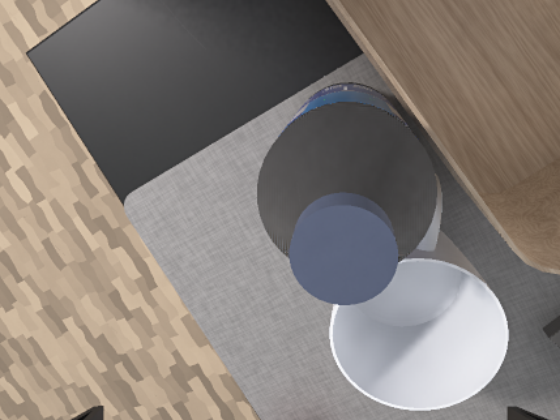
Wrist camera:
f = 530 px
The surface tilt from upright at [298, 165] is 28 deg.
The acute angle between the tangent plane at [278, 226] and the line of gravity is 28 deg.
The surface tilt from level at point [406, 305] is 0 deg.
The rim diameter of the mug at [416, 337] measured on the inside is 0.09 m.
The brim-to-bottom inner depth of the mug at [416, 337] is 0.08 m.
